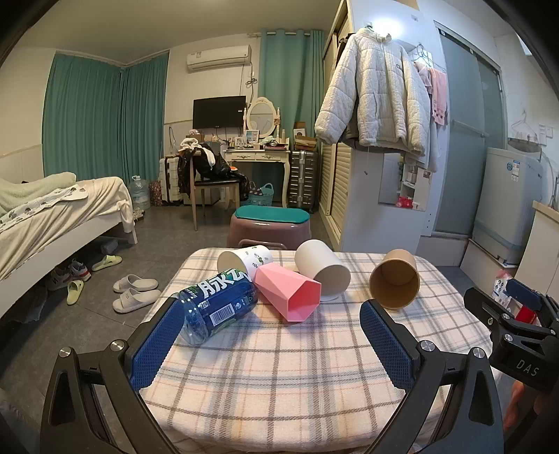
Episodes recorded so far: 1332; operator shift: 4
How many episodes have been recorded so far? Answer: 1332 episodes
Need depth of the blue-labelled plastic bottle located at [217, 307] from the camera. Measure in cm. Digits only. Answer: 24.2
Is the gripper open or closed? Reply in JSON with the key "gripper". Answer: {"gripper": "open"}
Could you estimate how far the brown paper cup located at [394, 279] is from the camera (cm)? Digits only. Answer: 35.4
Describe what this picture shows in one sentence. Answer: A black gripper with blue pads is in front of a table with a checked cloth, where several cups and a bottle lie, in a room with a bed, green curtains and a hanging puffer jacket.
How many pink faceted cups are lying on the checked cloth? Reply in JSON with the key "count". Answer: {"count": 1}
